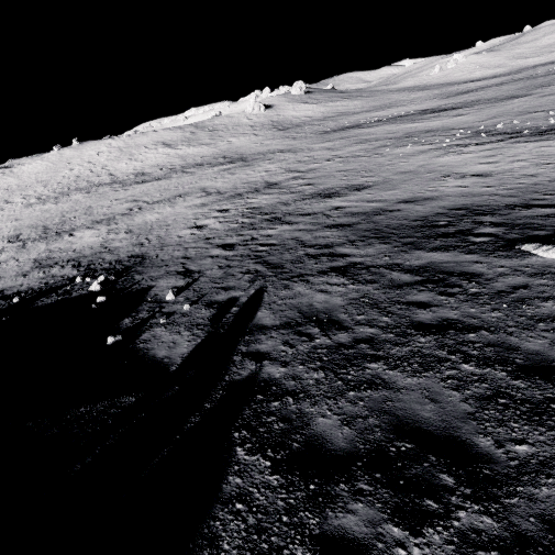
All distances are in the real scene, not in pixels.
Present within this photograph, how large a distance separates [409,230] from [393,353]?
758cm

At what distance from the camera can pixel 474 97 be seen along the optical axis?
158 feet

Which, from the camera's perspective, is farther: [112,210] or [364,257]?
[112,210]

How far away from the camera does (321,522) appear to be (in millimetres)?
4373

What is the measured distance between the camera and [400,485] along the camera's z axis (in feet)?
15.2

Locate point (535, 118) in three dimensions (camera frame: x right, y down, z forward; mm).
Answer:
(20633, -12792, 27924)

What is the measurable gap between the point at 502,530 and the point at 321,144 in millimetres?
38672

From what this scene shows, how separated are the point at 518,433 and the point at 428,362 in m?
1.81

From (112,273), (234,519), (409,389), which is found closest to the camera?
(234,519)

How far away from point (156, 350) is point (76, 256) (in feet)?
51.5

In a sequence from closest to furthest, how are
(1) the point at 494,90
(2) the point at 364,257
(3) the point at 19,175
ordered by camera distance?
(2) the point at 364,257, (1) the point at 494,90, (3) the point at 19,175

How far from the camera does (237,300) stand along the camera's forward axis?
10.5 meters

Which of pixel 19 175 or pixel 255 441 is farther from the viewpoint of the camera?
pixel 19 175

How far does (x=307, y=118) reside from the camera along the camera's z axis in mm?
63896

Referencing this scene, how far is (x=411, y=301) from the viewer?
349 inches

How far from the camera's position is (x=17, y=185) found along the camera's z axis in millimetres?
53124

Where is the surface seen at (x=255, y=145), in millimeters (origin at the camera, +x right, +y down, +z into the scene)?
(-3127, -18821, 48672)

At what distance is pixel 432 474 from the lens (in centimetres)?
471

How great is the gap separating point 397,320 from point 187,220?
1782 centimetres

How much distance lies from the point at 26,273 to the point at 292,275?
17.2 meters

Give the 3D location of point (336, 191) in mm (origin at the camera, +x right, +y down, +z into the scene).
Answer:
(3625, -5284, 21310)

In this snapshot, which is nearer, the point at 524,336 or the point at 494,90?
the point at 524,336

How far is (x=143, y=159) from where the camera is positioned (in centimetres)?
5261
